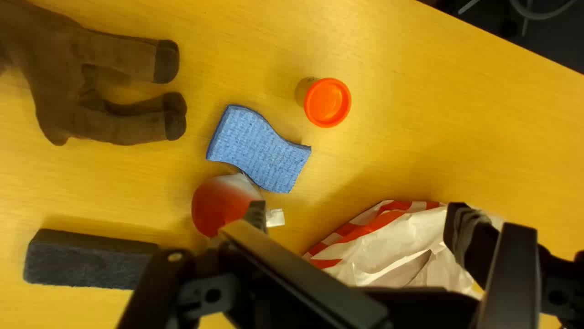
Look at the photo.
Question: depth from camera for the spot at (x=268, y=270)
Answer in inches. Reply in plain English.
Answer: The distance between the lens and the spot at (x=268, y=270) is 3.6 in.

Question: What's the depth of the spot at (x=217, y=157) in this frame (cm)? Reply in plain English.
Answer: The distance from the camera to the spot at (x=217, y=157) is 36.1 cm.

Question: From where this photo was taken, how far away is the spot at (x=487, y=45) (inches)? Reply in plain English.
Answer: From the viewpoint of this photo, the spot at (x=487, y=45) is 17.1 in away.

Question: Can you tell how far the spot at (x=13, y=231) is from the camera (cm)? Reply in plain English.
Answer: Measured from the camera, the spot at (x=13, y=231) is 34.7 cm away.

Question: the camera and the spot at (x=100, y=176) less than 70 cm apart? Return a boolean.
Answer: True

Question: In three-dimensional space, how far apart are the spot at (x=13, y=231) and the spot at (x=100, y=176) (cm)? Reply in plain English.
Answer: Measured in 3D, the distance from the spot at (x=13, y=231) to the spot at (x=100, y=176) is 10.4 cm.

